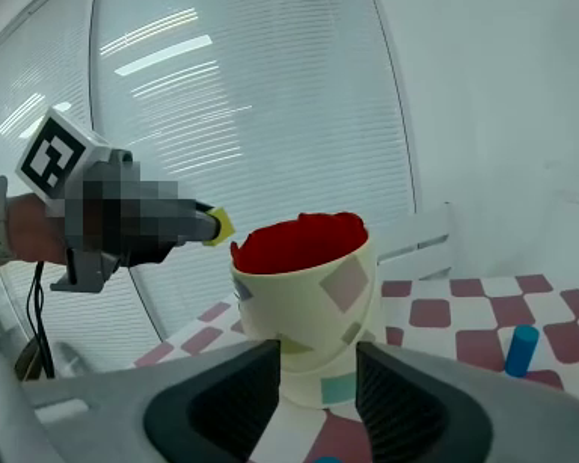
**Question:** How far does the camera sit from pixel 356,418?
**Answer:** 209 mm.

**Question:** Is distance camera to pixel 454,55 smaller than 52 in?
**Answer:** Yes.

